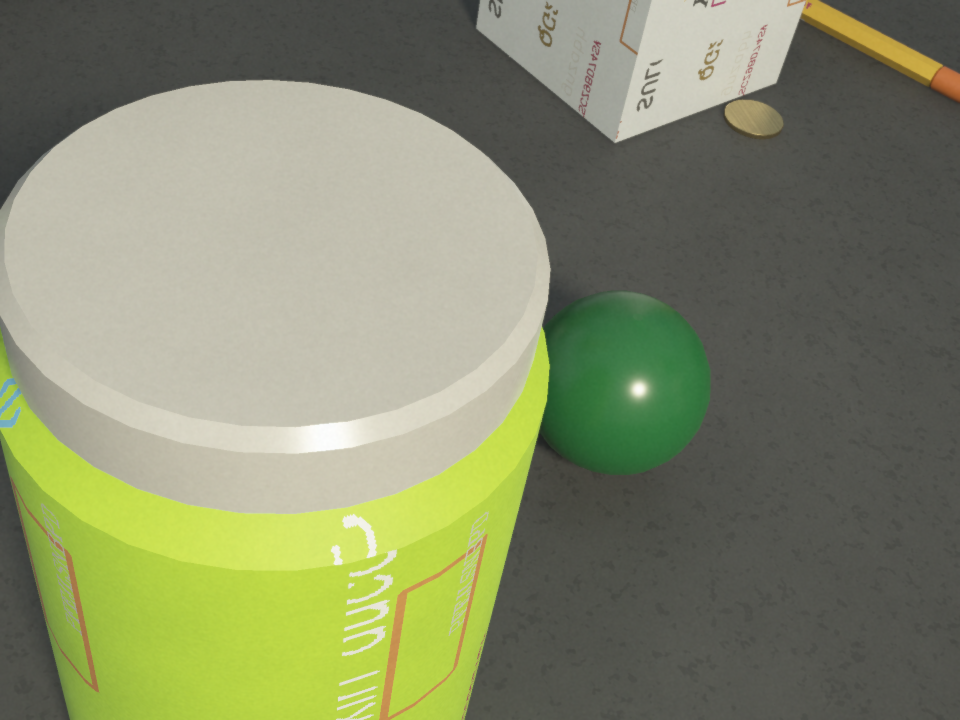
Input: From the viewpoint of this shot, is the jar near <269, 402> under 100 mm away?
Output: no
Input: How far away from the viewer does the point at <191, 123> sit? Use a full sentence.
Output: Judging by eye, the point at <191, 123> is 162 mm from the camera.
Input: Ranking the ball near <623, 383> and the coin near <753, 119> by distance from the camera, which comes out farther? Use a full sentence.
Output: Of the two, the ball near <623, 383> and the coin near <753, 119>, the farther is the coin.
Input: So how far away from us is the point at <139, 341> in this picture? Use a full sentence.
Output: The distance between the lens and the point at <139, 341> is 133 mm.
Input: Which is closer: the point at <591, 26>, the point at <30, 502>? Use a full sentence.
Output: When the point at <591, 26> and the point at <30, 502> are compared by distance to the camera, the closer is the point at <30, 502>.
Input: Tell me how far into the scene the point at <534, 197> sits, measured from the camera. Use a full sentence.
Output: The point at <534, 197> has a depth from the camera of 355 mm.
